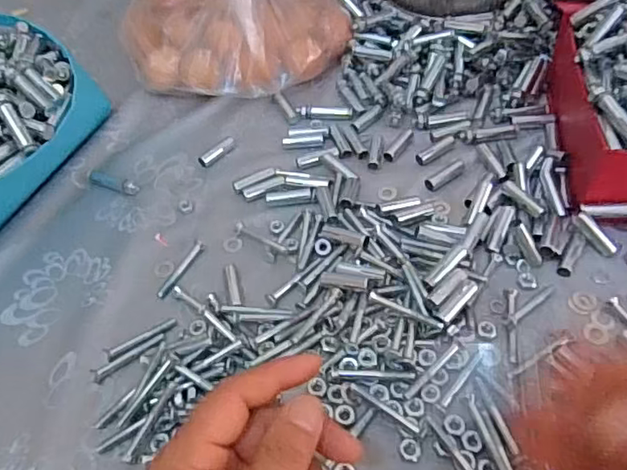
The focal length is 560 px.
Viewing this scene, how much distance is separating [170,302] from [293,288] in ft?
0.32

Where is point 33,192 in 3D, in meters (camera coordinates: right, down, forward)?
(-0.260, -0.040, 0.513)

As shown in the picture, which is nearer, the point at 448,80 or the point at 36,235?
the point at 36,235

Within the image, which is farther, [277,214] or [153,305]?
[277,214]

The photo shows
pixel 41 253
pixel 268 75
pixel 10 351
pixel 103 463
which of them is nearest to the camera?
pixel 103 463

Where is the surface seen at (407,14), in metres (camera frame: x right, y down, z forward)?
(0.102, -0.242, 0.612)

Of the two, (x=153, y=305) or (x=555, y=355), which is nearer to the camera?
(x=555, y=355)

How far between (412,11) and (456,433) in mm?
451

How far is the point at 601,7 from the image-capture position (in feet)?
1.60

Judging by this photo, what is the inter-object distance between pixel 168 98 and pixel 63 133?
117 millimetres

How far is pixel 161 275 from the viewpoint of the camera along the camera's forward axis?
0.45 metres

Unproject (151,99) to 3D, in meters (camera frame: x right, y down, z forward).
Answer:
(-0.175, -0.147, 0.597)

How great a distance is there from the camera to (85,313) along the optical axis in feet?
1.42

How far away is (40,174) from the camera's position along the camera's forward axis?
515 millimetres

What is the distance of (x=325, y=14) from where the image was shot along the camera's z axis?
59.5 cm

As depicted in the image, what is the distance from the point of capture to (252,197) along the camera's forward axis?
495 mm

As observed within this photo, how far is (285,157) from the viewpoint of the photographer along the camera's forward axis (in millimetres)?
524

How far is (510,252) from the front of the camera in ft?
1.45

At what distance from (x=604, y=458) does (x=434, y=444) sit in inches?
5.01

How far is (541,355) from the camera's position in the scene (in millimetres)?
388

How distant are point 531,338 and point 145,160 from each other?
0.37m

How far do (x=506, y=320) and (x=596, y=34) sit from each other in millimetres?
260

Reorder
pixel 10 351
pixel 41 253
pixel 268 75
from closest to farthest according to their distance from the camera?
pixel 10 351 < pixel 41 253 < pixel 268 75
